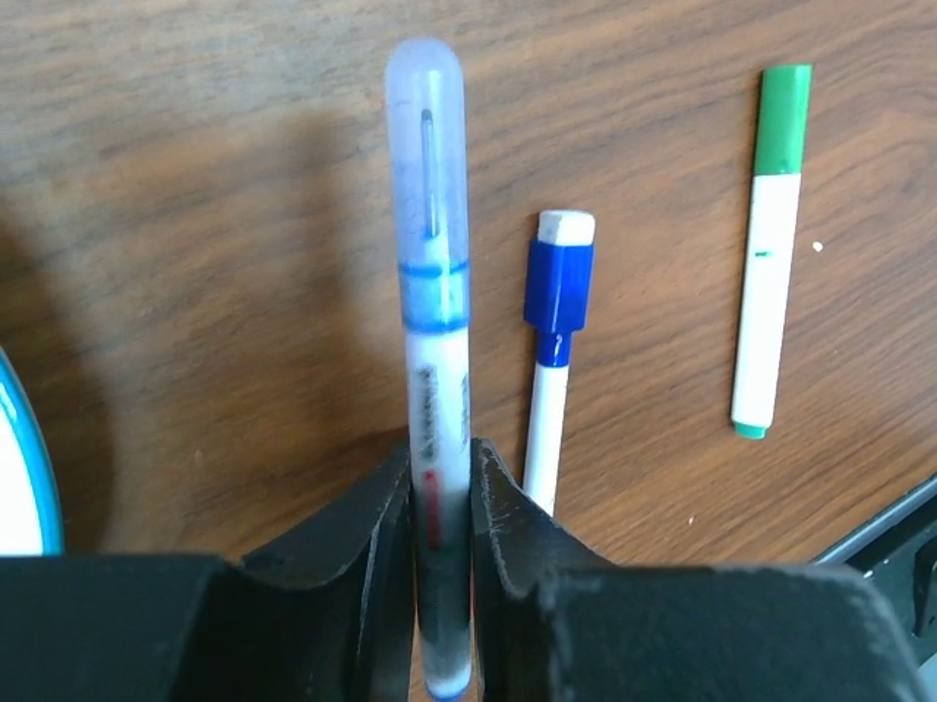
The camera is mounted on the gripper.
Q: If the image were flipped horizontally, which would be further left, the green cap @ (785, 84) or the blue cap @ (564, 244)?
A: the green cap
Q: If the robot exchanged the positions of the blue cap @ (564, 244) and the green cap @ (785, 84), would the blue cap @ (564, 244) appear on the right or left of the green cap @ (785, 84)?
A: right
